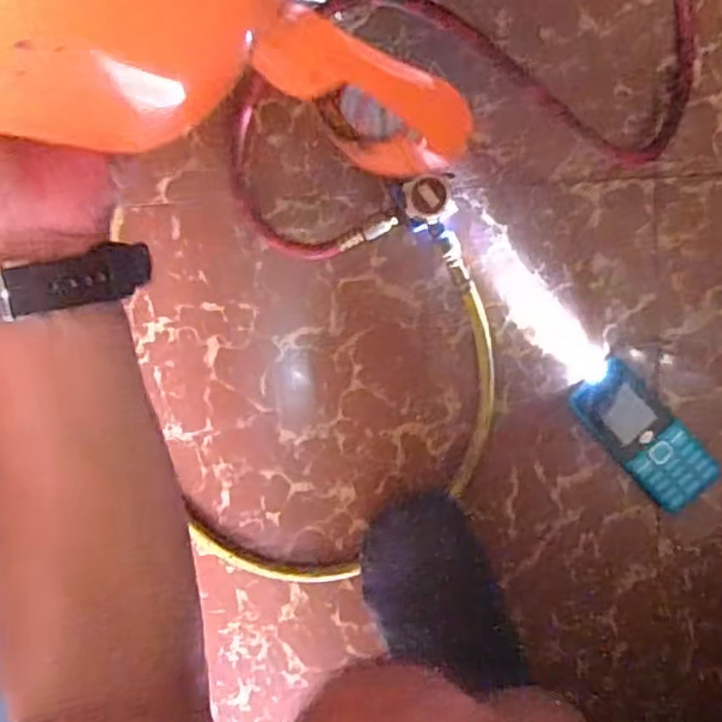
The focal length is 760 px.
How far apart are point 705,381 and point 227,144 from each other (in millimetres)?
413

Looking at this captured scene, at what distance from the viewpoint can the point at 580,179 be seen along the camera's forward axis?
58.5cm

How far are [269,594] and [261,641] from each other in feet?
0.137

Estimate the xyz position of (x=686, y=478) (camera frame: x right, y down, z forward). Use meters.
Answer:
(0.257, 0.093, 0.590)

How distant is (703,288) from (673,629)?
28.0 centimetres

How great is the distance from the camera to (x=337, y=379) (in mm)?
597

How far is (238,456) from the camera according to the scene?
60.1 cm

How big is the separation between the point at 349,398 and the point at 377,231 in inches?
5.19

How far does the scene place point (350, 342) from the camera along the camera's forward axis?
1.954ft

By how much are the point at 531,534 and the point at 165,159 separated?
0.408 meters

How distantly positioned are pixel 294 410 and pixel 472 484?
15.3 cm

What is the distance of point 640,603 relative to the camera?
615 millimetres

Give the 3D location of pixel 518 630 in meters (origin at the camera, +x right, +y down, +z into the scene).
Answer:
(0.129, 0.221, 0.608)

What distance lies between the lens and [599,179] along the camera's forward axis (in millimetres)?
584

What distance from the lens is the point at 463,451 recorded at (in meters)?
0.602

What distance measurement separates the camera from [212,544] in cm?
59.9

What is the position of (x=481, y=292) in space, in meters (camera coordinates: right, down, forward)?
(0.093, -0.052, 0.590)

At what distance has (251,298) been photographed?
1.937 feet
